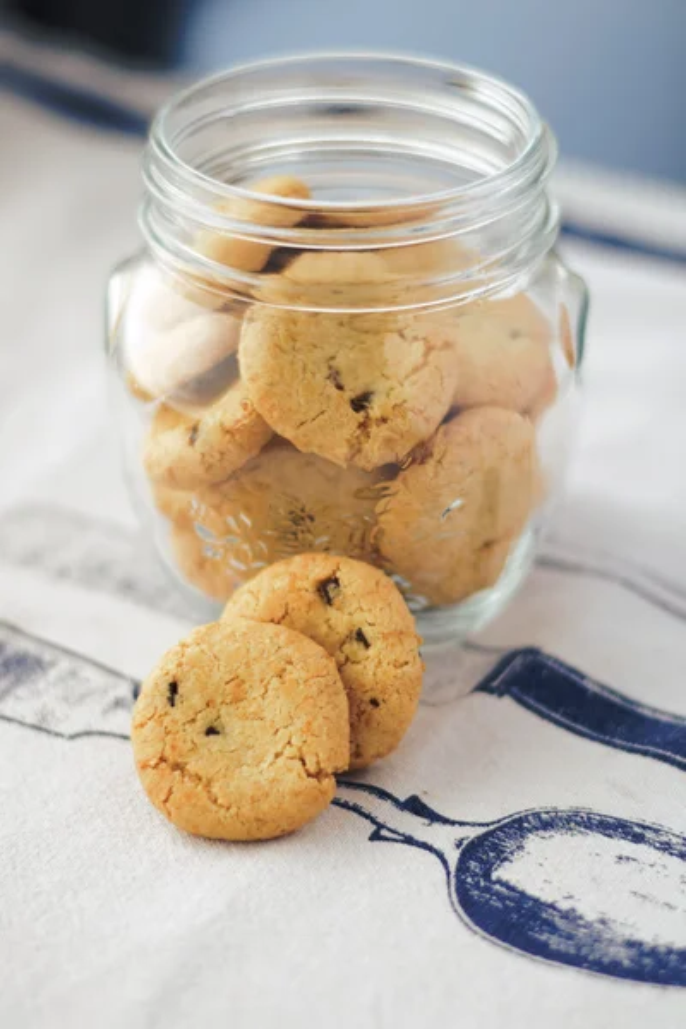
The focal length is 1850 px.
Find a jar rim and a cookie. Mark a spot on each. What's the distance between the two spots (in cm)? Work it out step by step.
Jar rim: at (347, 132), depth ≈ 45.0 cm
Cookie: at (240, 731), depth ≈ 36.4 cm
Gap across the image ≈ 13.7 cm
Depth gap = 45.0 − 36.4 = 8.6 cm
Straight-line distance = √(gap across the image² + depth gap²) = √(13.7² + 8.6²) = 16.2 cm
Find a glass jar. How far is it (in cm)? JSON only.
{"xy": [350, 333], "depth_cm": 38.0}
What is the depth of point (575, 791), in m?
0.380
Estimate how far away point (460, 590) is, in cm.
40.6
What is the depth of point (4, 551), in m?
0.457
